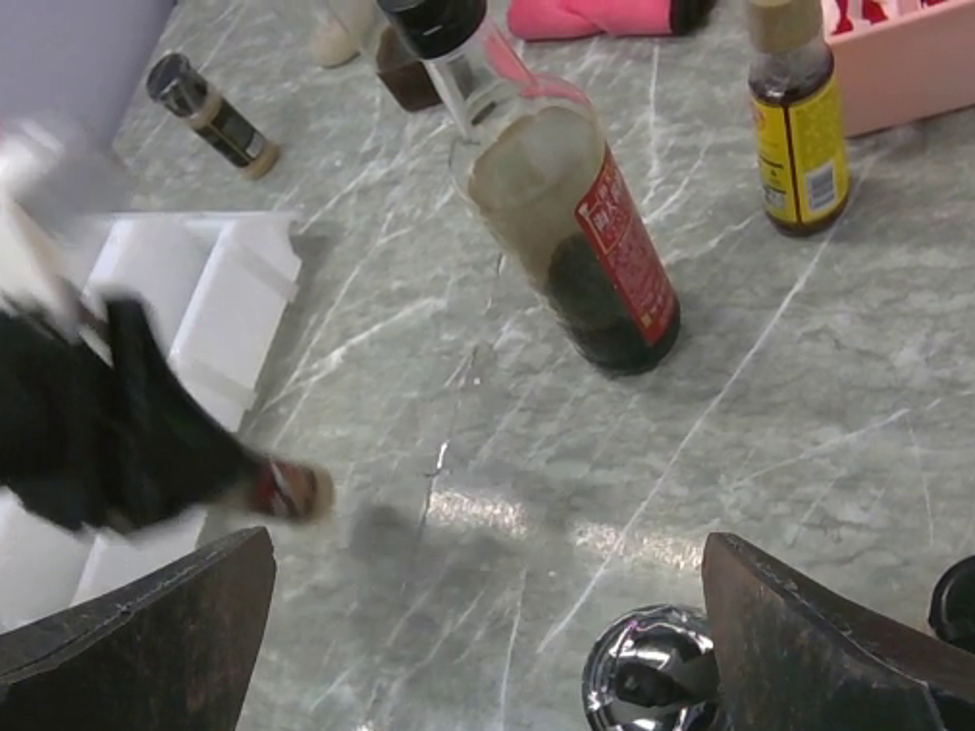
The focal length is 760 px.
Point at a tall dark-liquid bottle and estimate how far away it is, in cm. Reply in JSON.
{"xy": [536, 168], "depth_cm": 29.3}
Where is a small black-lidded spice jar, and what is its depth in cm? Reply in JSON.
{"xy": [176, 85], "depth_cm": 56.3}
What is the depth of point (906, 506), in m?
0.359
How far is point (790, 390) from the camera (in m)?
0.399
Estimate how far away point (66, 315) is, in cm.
27.5
